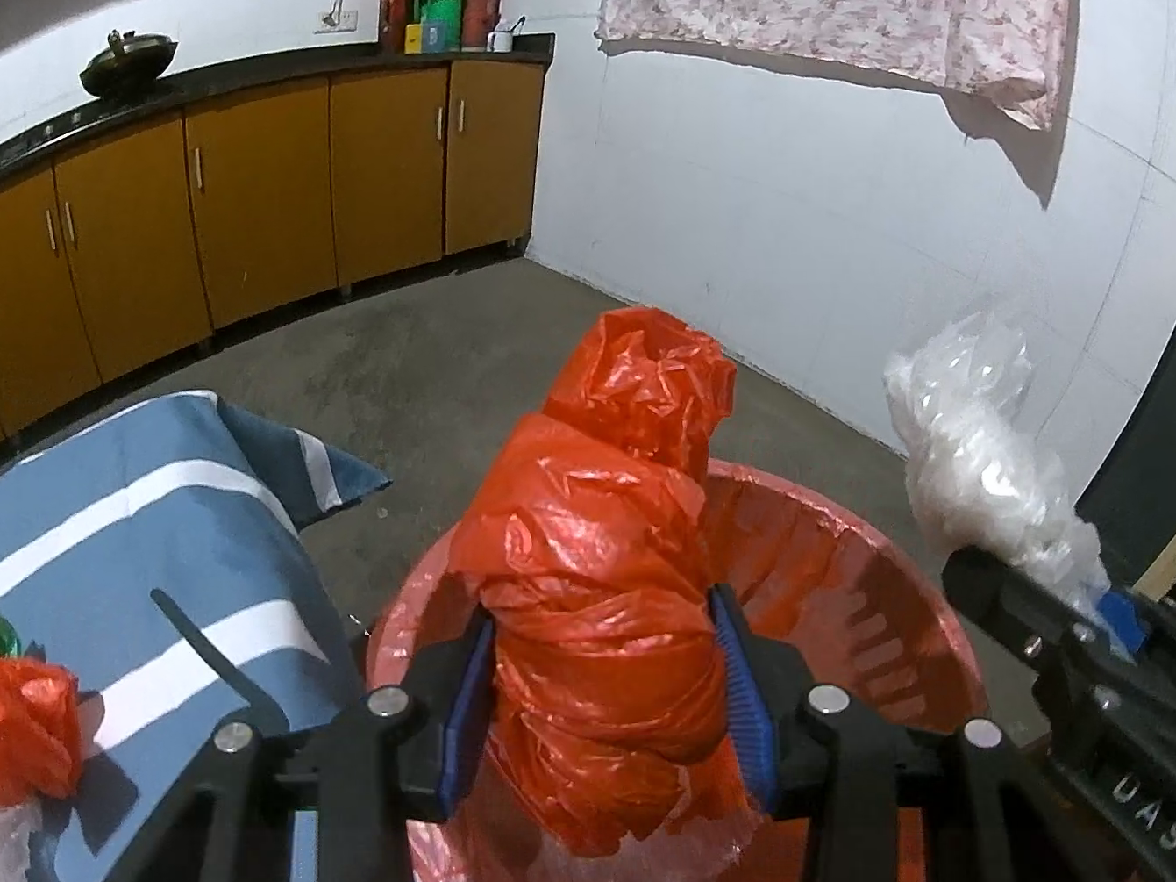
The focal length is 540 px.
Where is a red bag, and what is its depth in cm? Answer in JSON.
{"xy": [578, 542], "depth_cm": 8.6}
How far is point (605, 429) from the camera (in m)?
0.103
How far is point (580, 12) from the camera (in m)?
1.265
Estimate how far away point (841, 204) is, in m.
1.070
